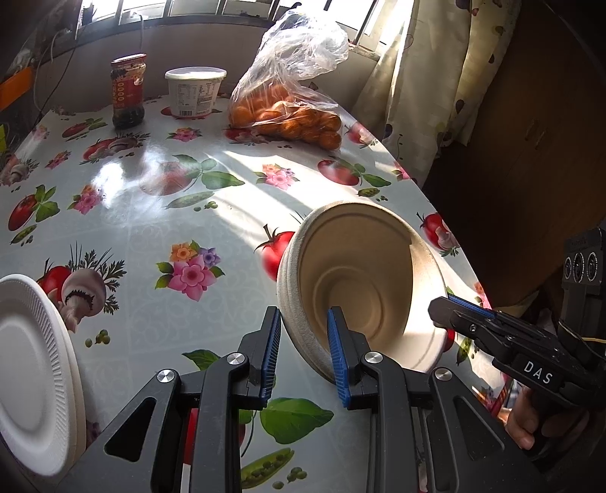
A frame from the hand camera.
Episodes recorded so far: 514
Quick one: depth of the flowered tablecloth near (152, 212)? A rough figure will do. Reply in plain English. It's 20 cm away.
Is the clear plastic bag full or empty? The clear plastic bag has round orange fruit in it, so it is not empty.
How far off is the spot at (125, 317) from whoever took this picture? A rough figure will do. Reply in plain English. Depth: 14 cm.
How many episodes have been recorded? So far, 514 episodes have been recorded.
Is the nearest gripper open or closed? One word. Open
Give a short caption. Black grippers reach toward a tilted beige bowl on a sunlit table with a colourful printed cover.
